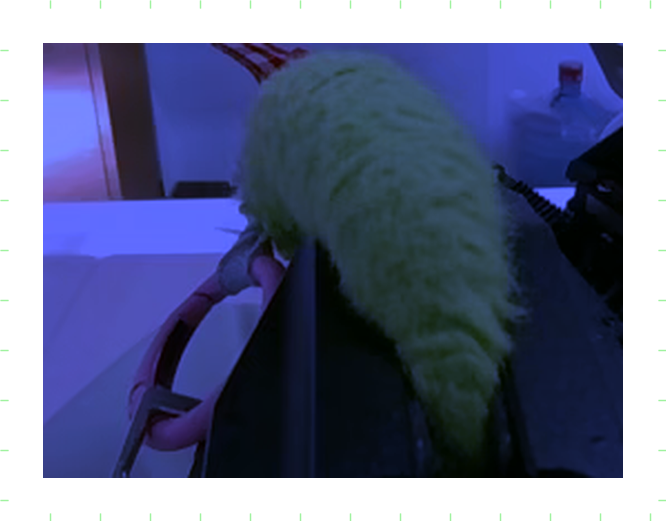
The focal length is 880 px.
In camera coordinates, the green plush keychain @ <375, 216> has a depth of 0.070 m.
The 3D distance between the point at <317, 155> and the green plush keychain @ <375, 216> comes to 0.011 m.
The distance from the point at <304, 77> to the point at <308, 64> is 0.002 m.
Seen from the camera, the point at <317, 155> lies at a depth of 0.078 m.
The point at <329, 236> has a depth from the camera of 0.073 m.
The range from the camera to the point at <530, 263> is 0.072 m.
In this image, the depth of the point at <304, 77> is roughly 0.084 m.
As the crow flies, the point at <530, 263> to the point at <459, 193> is 0.008 m.
